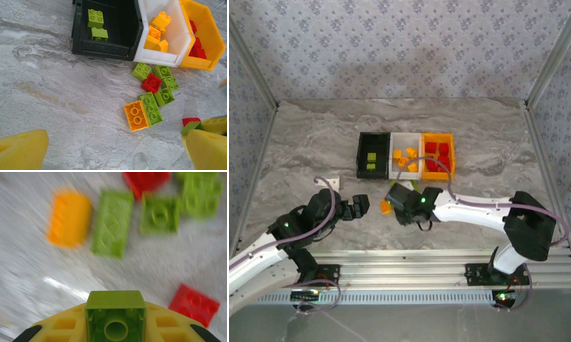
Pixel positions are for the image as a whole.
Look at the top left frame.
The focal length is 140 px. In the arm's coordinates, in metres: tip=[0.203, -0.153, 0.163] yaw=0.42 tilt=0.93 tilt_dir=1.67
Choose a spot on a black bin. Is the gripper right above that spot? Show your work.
Black bin: pixel (103, 49)
Where the gripper would land: (80, 142)
Gap right in the image ≈ 0.016 m
Gap up in the image ≈ 0.157 m
Image right, in the arm's axes = (cos(yaw), sin(yaw)) = (cos(0.42), sin(0.42)) = (0.913, 0.408)
Image up, in the arm's axes = (-sin(yaw), cos(yaw)) = (-0.408, 0.913)
Move = gap right · image right + gap up · image up = 0.016 · (0.913, 0.408) + 0.157 · (-0.408, 0.913) = (-0.049, 0.150) m
Goal = tip + move = (0.203, -0.153) + (-0.049, 0.150) = (0.154, -0.003) m
Distance to move = √((-0.049)² + 0.150²) = 0.158 m
Lined up (within 0.02 m)? 0.158 ≥ 0.02, so no
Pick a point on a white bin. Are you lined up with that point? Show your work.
White bin: pixel (157, 58)
Where the gripper would land: (80, 142)
Gap right in the image ≈ 0.140 m
Gap up in the image ≈ 0.169 m
Image right, in the arm's axes = (cos(yaw), sin(yaw)) = (cos(0.42), sin(0.42)) = (0.913, 0.408)
Image up, in the arm's axes = (-sin(yaw), cos(yaw)) = (-0.408, 0.913)
Move = gap right · image right + gap up · image up = 0.140 · (0.913, 0.408) + 0.169 · (-0.408, 0.913) = (0.059, 0.211) m
Goal = tip + move = (0.203, -0.153) + (0.059, 0.211) = (0.262, 0.058) m
Distance to move = √(0.059² + 0.211²) = 0.219 m
Lined up (within 0.02 m)? 0.219 ≥ 0.02, so no
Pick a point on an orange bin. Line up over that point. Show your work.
Orange bin: pixel (207, 31)
Where the gripper would land: (80, 142)
Gap right in the image ≈ 0.305 m
Gap up in the image ≈ 0.285 m
Image right, in the arm's axes = (cos(yaw), sin(yaw)) = (cos(0.42), sin(0.42)) = (0.913, 0.408)
Image up, in the arm's axes = (-sin(yaw), cos(yaw)) = (-0.408, 0.913)
Move = gap right · image right + gap up · image up = 0.305 · (0.913, 0.408) + 0.285 · (-0.408, 0.913) = (0.162, 0.385) m
Goal = tip + move = (0.203, -0.153) + (0.162, 0.385) = (0.365, 0.232) m
Distance to move = √(0.162² + 0.385²) = 0.418 m
Already lined up (within 0.02 m)? 0.418 ≥ 0.02, so no
